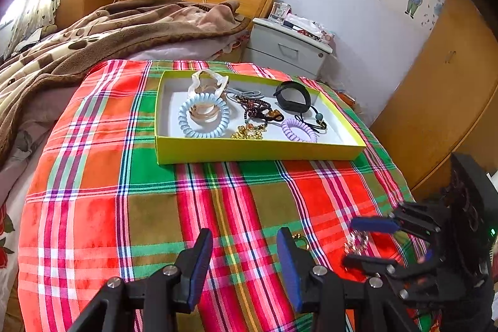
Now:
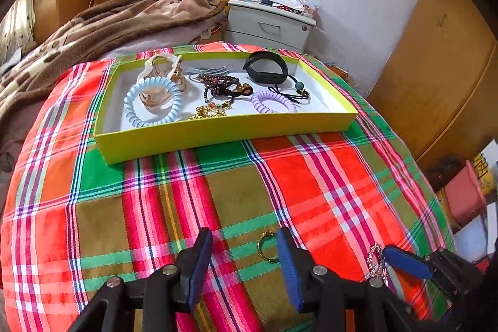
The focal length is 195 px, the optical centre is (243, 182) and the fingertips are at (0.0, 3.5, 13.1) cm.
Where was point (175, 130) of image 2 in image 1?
[223, 145]
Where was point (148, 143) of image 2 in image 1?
[199, 151]
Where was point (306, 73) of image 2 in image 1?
[325, 105]
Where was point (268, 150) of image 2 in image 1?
[295, 171]
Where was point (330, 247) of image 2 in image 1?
[339, 252]
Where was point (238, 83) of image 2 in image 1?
[270, 108]
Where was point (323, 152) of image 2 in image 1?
[336, 177]
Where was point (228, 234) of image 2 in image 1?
[266, 234]
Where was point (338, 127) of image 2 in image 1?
[348, 156]
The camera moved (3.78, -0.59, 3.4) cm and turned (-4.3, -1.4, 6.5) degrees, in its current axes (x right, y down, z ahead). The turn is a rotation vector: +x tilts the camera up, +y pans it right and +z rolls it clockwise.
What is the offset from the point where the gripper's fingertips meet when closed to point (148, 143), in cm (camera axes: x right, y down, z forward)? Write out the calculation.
Same point in image 1: (199, 151)
Lens distortion: too large to triangulate
Estimated depth ≈ 13.2 cm
Right of the camera ≈ -7.2 cm
Down from the camera ≈ -2.9 cm
From the fingertips = (right, down, depth) − fingertips = (-7.2, -2.9, 13.2) − (0.0, 3.5, 13.1) = (-7.2, -6.4, 0.1) cm
Would closing now pinch that exact spot? no
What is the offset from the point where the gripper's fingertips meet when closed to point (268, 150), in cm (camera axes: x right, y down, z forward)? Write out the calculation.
Same point in image 1: (295, 171)
Lens distortion: small
Corrected for the turn = (295, 171) rotated by (4.3, 1.4, -6.5) degrees = (298, 150)
Parallax in x = 298 − 268 = 30 px
Pixels from centre = 298 − 243 = 55 px
Depth = (focal length × move right − pixels from centre × move ahead) ÷ parallax = (195 × 3.78 − 55 × 3.4) ÷ 30 = (737.1 − 187) ÷ 30 = 550.1 ÷ 30 = 18.3 cm
Right of the camera = (x − centre x) × depth ÷ focal length = (268 − 243) × 18.3 ÷ 195 = 2.3 cm
Down from the camera = (y − centre y) × depth ÷ focal length = (150 − 182) × 18.3 ÷ 195 = -3.0 cm
From the fingertips = (right, down, depth) − fingertips = (2.3, -3.0, 18.3) − (0.0, 3.5, 13.1) = (2.3, -6.5, 5.2) cm
Would closing now pinch that exact spot? no
